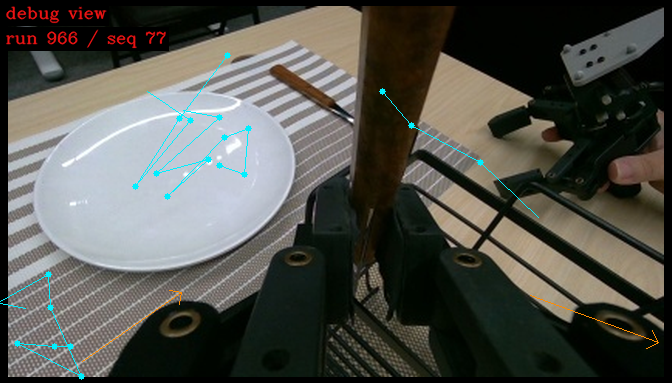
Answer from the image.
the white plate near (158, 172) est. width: 19.5 cm
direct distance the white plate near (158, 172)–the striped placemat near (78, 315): 12.4 cm
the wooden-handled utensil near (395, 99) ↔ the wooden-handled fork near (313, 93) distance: 33.8 cm
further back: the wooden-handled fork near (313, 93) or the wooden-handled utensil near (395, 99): The wooden-handled fork
